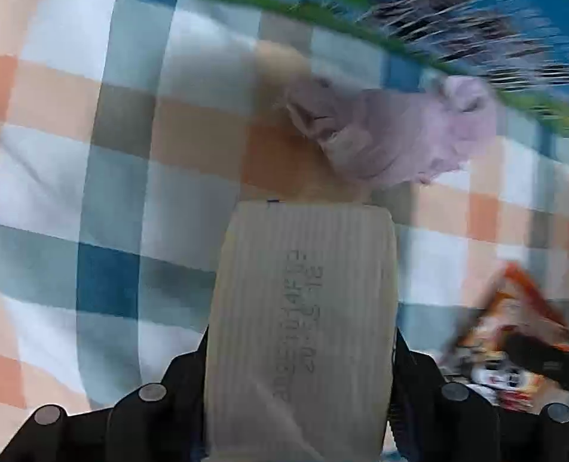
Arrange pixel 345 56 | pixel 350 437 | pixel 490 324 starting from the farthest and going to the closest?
pixel 490 324 > pixel 345 56 > pixel 350 437

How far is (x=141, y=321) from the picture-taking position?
14.9 centimetres

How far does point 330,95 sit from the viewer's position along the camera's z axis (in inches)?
5.77

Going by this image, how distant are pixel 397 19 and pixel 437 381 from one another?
15.0 cm

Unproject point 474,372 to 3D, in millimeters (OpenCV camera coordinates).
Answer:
(113, 85, 187)

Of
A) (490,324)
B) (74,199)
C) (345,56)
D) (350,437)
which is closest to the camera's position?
(350,437)

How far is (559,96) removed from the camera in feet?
0.547

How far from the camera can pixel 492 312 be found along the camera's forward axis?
0.209 metres

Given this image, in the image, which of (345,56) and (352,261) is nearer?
(352,261)

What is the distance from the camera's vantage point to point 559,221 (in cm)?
24.0

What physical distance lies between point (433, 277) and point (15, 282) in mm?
215

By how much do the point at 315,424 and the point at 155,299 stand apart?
100 mm

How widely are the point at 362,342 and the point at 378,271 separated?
17 mm

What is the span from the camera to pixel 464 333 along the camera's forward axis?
0.699ft

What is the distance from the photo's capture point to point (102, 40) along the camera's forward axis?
5.12 inches

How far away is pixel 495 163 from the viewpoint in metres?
0.207

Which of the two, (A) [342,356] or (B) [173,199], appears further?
(B) [173,199]

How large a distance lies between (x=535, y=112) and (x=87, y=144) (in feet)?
0.890

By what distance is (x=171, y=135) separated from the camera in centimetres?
14.6

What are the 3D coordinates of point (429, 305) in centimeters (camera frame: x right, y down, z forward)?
(8.4, 4.4, 20.0)

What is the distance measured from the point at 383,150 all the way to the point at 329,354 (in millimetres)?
101

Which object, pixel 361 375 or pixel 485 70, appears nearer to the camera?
pixel 361 375

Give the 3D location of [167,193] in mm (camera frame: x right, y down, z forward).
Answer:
(-49, -16, 148)
